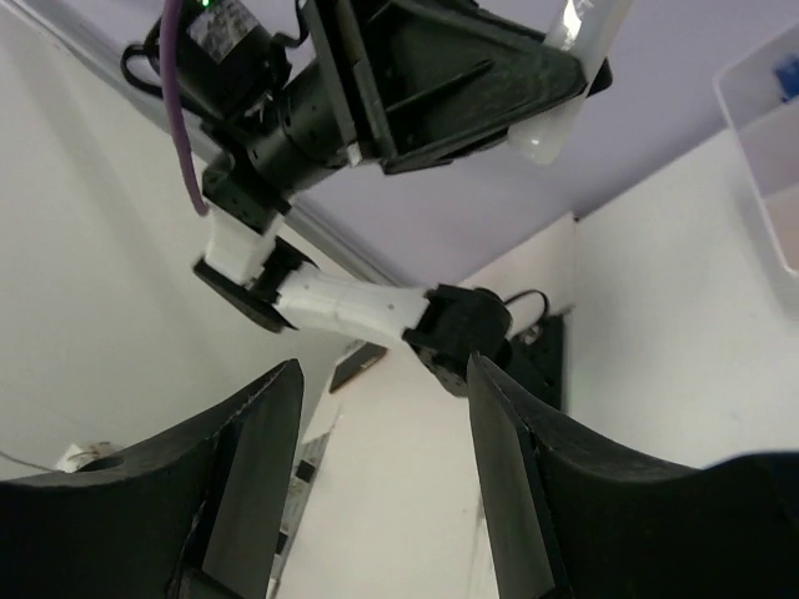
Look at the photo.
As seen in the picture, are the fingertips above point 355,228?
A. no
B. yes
A. no
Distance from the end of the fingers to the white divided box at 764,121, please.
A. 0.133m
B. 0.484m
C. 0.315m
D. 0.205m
C. 0.315m
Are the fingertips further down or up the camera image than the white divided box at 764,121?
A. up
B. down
B. down
